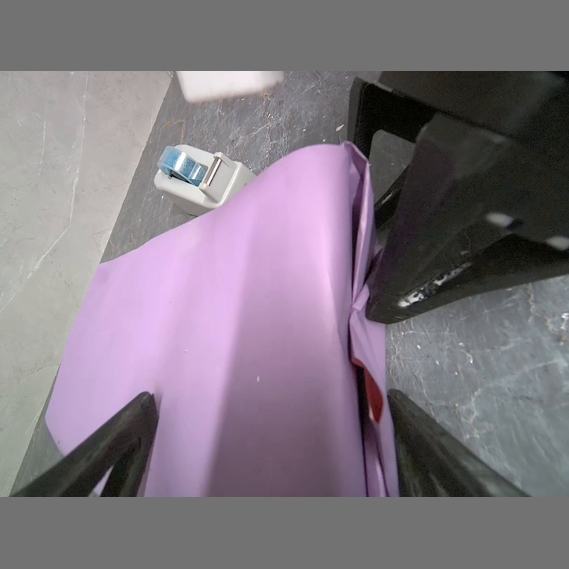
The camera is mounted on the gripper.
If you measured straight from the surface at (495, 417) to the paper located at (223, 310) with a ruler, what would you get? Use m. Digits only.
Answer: 0.120
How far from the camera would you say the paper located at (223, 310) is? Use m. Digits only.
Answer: 0.097
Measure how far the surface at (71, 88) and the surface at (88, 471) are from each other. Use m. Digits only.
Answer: 0.620
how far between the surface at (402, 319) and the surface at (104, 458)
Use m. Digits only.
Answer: 0.116
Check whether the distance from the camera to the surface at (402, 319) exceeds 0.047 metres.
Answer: Yep
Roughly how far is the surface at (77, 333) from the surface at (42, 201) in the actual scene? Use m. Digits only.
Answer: 0.358
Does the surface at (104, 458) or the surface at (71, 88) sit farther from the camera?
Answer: surface at (71, 88)
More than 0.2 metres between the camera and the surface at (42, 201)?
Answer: Yep
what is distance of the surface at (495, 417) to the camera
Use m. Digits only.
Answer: 0.107
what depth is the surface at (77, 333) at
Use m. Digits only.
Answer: 0.177
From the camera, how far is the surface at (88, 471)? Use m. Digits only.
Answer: 0.057
